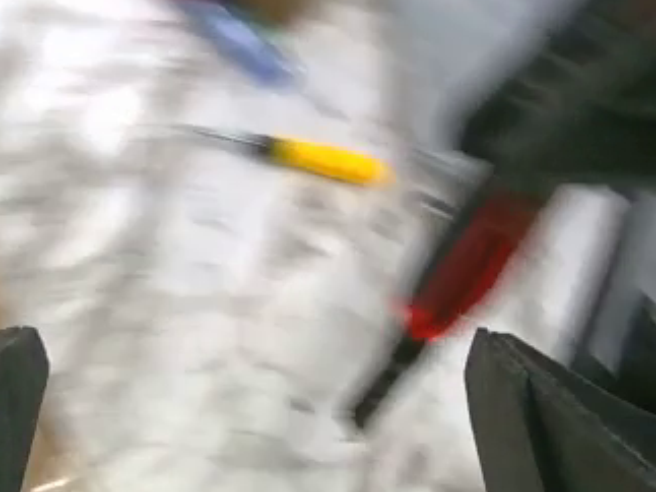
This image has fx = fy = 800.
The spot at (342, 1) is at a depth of 25.4 inches.
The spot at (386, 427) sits 18.6 inches from the camera.
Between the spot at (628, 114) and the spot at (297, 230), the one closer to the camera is the spot at (628, 114).
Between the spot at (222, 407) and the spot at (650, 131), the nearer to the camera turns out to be the spot at (650, 131).
